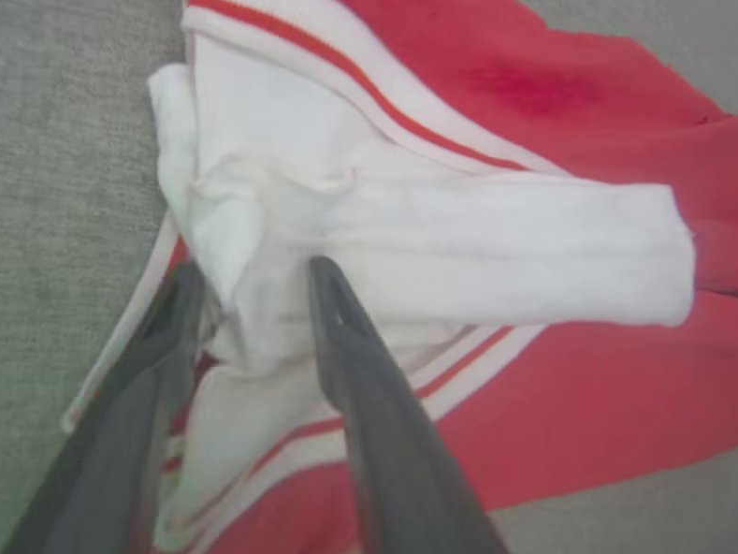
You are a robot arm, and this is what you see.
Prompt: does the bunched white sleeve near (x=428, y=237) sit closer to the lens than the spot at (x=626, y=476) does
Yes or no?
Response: Yes.

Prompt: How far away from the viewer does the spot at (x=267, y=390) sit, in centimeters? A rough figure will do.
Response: 10

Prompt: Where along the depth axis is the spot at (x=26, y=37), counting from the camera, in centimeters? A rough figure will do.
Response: 9

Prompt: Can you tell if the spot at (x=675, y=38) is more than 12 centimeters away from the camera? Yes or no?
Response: Yes.

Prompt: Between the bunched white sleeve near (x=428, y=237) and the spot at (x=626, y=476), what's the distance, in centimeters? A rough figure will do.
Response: 14

